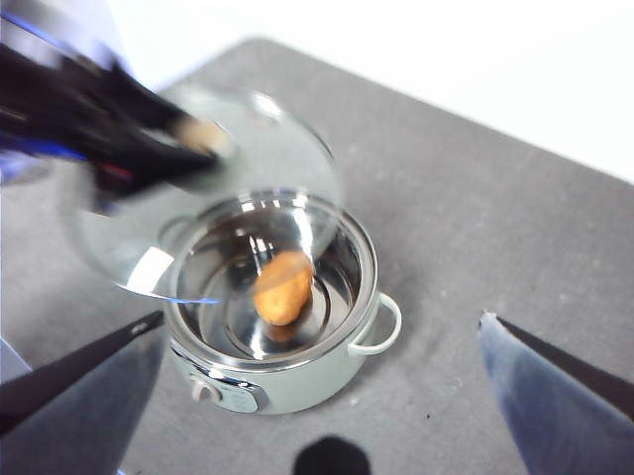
**Measure the gap from the fingertips to the orange-brown potato at pixel (284, 281). Measure in m. Number only.**
0.383

